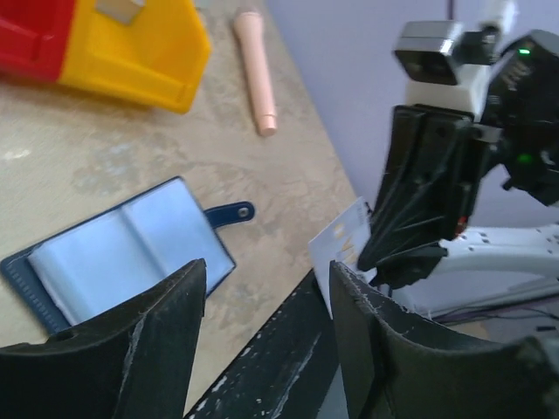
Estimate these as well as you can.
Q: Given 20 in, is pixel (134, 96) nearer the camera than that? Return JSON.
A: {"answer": true}
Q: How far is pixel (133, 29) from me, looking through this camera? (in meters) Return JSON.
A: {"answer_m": 0.337}
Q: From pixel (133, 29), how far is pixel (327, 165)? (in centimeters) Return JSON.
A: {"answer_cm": 43.1}
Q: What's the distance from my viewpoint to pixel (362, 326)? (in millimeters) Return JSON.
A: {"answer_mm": 88}
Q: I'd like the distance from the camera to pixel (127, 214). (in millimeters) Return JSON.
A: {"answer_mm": 254}
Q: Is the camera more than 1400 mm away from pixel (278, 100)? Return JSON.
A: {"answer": false}
